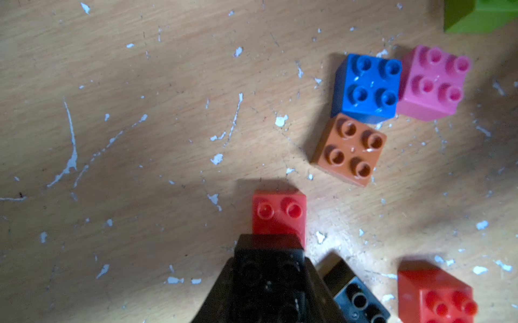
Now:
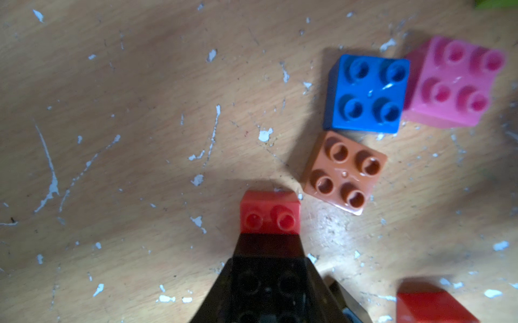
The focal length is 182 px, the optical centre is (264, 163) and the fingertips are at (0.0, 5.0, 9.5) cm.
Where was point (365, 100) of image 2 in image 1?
[368, 89]
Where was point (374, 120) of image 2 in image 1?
[376, 105]
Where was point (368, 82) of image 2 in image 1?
[371, 74]
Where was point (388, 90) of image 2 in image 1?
[386, 82]
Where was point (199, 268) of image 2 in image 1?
[212, 246]
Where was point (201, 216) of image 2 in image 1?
[218, 193]
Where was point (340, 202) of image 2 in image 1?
[349, 175]
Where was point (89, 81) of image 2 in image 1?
[124, 66]
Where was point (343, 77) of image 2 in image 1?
[350, 70]
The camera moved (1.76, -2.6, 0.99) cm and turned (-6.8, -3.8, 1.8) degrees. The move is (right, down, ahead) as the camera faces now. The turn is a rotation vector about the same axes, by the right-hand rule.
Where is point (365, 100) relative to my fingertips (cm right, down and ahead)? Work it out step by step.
Same point in image 1: (368, 89)
Lens distortion: small
Without the rotation = (368, 89) rotated by (6.8, 3.8, -1.8) degrees = (389, 55)
Disparity in y = 55 - 100 = -45 px
Pixels from centre = 55 - 163 = -108 px
Depth = (focal length × move down - pixels from centre × move ahead) / disparity = (182 × (-2.6) - (-108) × 0.99) / (-45) = (-473.2 - (-106.92)) / (-45) = -366.28 / (-45) = 8.1 cm
Right of the camera ≈ 4.5 cm
Down from the camera ≈ -2.6 cm
Offset = (right, down, depth) - fingertips = (4.5, -2.6, 8.1) - (0.0, 5.0, 9.5) = (4.5, -7.6, -1.4) cm
Between the fingers? no
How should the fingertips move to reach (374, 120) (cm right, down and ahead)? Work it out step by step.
Same point in image 1: (376, 105)
Lens distortion: small
Without the rotation = (376, 105) rotated by (6.8, 3.8, -1.8) degrees = (397, 73)
Disparity in y = 73 - 120 = -47 px
Pixels from centre = 73 - 163 = -90 px
Depth = (focal length × move down - pixels from centre × move ahead) / disparity = (182 × (-2.6) - (-90) × 0.99) / (-47) = (-473.2 - (-89.1)) / (-47) = -384.1 / (-47) = 8.2 cm
Right of the camera = (x - centre x) × depth / focal length = (374 - 264) × 8.2 / 182 = 5.0 cm
Down from the camera = (y - centre y) × depth / focal length = (120 - 163) × 8.2 / 182 = -1.9 cm
Offset = (right, down, depth) - fingertips = (5.0, -1.9, 8.2) - (0.0, 5.0, 9.5) = (5.0, -6.9, -1.3) cm
Between the fingers? no
